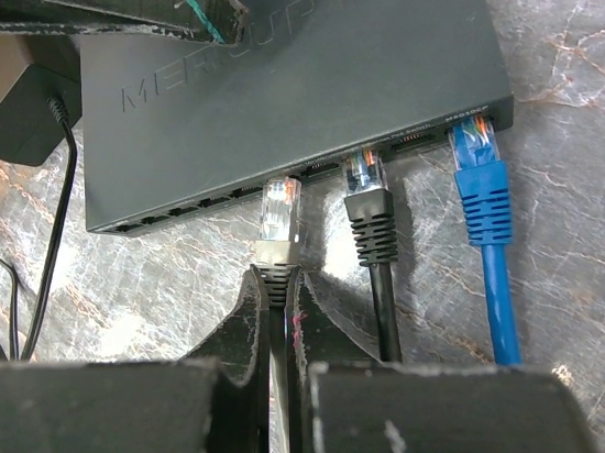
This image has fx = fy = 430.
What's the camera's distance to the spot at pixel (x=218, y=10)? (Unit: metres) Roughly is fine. 0.12 m.
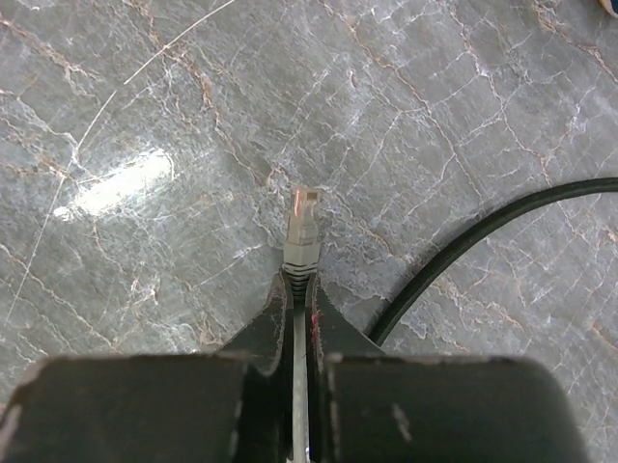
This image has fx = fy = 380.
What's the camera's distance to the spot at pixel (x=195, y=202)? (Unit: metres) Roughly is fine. 0.15 m.
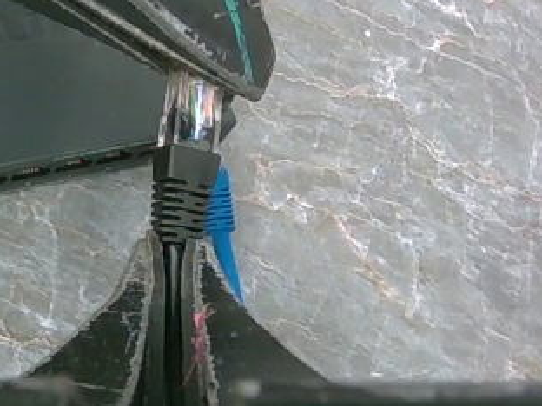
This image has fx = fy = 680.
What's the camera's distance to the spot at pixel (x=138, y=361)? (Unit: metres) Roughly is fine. 0.08 m.
